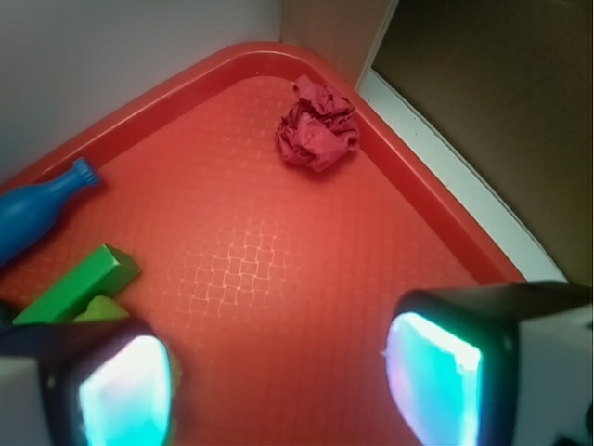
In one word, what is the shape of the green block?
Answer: Rectangular
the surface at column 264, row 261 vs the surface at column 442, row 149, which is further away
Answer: surface at column 442, row 149
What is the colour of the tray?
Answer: The tray is red.
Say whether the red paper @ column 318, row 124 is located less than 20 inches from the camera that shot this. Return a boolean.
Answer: True
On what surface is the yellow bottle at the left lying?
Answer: The bottle is blue; it lies on the tray.
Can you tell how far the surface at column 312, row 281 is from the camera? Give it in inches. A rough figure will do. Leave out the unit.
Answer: 7
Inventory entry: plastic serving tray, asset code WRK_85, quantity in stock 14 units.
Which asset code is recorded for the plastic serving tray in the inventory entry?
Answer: WRK_85
